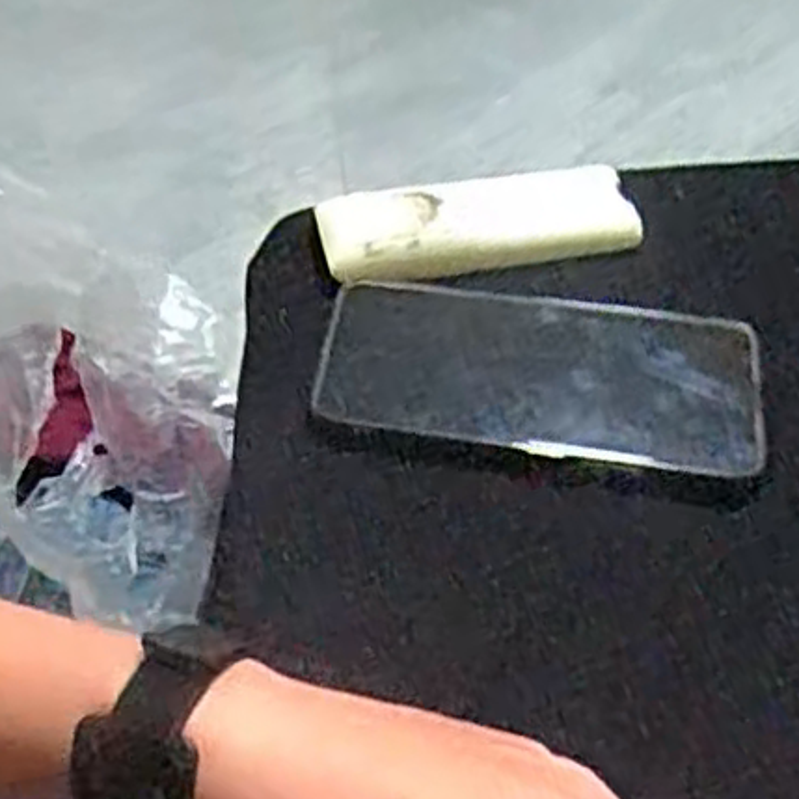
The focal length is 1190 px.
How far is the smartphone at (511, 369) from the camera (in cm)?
46.0
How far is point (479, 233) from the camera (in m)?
0.502
